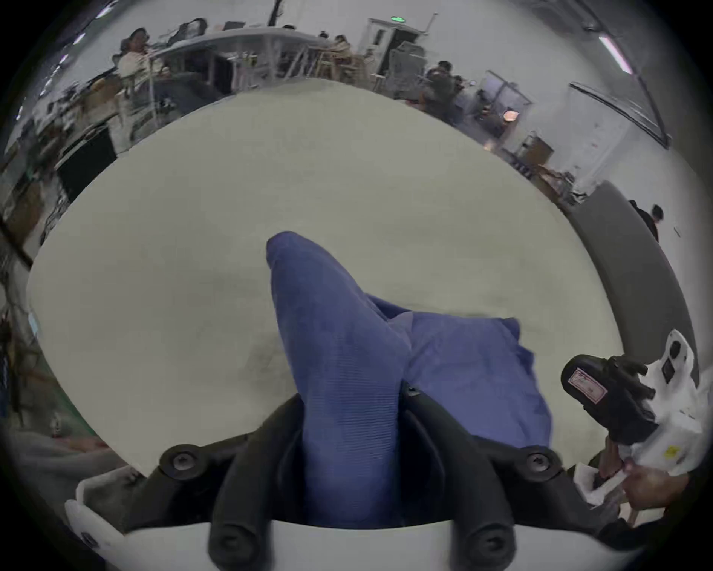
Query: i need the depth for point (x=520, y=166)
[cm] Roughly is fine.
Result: Roughly 375 cm
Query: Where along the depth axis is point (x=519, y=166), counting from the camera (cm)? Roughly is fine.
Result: Roughly 378 cm
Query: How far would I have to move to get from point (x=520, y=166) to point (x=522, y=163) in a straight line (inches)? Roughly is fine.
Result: Roughly 5 in
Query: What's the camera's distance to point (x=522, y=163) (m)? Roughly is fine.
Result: Roughly 3.64 m
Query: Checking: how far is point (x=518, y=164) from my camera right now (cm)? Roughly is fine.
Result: Roughly 377 cm
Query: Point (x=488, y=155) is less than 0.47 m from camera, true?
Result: No
